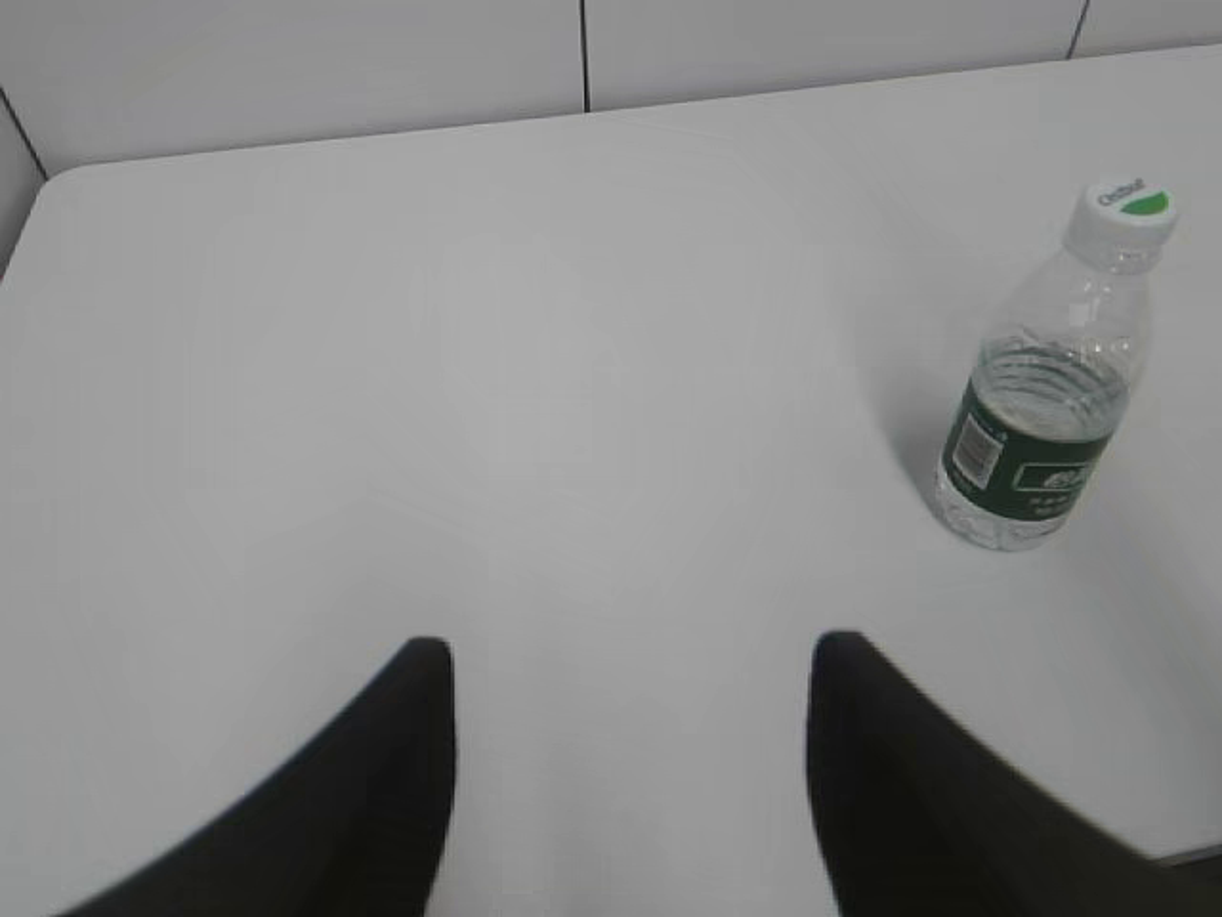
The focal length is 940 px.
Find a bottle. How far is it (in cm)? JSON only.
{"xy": [1041, 402], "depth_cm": 36.6}
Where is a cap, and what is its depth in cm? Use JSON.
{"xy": [1125, 209], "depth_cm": 33.7}
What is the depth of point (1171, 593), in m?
0.421
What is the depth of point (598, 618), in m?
0.425
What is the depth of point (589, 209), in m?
0.656
